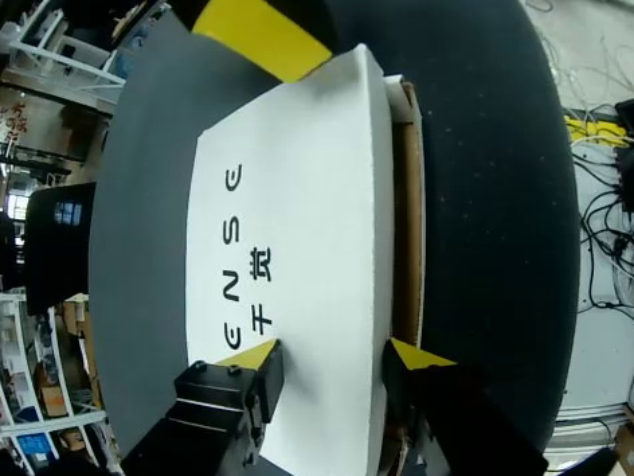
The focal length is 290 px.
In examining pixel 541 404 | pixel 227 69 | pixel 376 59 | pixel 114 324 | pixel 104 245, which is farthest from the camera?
pixel 104 245

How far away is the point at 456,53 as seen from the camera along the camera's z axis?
0.448 feet

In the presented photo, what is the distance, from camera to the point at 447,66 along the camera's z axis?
140 millimetres

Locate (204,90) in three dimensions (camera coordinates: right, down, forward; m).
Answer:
(-0.127, -0.163, 0.267)

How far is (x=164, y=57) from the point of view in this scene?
0.368 meters

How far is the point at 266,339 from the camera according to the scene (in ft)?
0.422

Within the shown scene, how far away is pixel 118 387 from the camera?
358 millimetres

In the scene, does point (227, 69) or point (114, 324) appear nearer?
point (227, 69)

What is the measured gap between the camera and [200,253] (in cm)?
17.3

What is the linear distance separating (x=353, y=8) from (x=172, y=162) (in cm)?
24.1

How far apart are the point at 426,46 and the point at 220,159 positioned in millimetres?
155

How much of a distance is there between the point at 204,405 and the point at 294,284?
64 mm

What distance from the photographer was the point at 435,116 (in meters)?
0.143

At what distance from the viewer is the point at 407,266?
12.9 cm

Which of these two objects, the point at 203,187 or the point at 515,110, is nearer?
the point at 515,110

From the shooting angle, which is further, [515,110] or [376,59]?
[376,59]

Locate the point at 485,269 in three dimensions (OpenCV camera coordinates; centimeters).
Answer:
(8.4, 1.6, 12.3)

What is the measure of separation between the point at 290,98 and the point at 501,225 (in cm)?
12.4

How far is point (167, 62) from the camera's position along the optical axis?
1.157ft

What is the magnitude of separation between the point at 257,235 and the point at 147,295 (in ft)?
0.788

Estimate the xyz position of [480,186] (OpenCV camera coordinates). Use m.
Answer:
(0.084, -0.027, 0.128)

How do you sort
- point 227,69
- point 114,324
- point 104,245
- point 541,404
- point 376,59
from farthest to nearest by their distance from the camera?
point 104,245, point 114,324, point 227,69, point 376,59, point 541,404

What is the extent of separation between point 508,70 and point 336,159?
5.05 inches
